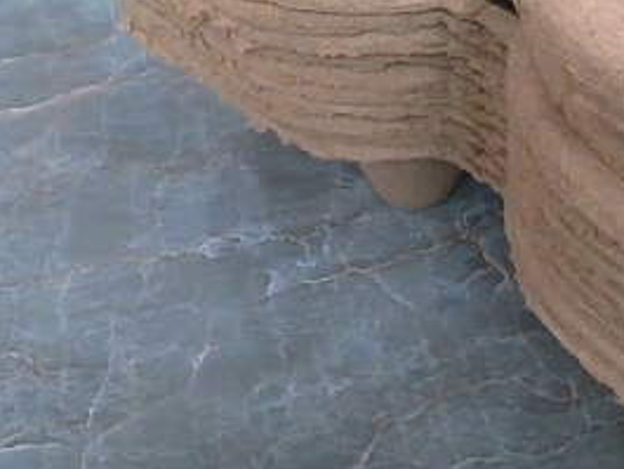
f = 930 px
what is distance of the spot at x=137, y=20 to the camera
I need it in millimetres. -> 175 millimetres.
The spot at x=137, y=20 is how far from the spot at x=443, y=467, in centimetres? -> 10 centimetres.
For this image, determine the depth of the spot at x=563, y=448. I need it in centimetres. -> 17 centimetres.
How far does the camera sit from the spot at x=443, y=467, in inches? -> 7 inches.
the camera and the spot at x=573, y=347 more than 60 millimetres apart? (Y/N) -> Y.
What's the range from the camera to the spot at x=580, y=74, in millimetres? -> 96 millimetres.
